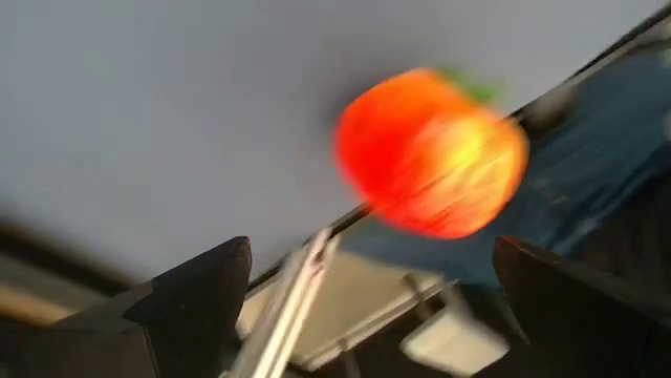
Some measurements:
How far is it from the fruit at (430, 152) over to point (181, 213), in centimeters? It's about 12 centimeters.
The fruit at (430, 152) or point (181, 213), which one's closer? Looks like the fruit at (430, 152).
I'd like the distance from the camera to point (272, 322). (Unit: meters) I'd say 0.17 meters.
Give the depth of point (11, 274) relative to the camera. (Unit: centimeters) 15 centimeters.
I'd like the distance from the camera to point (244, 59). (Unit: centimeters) I'd say 14 centimeters.
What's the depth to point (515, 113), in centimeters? Close to 20 centimeters.
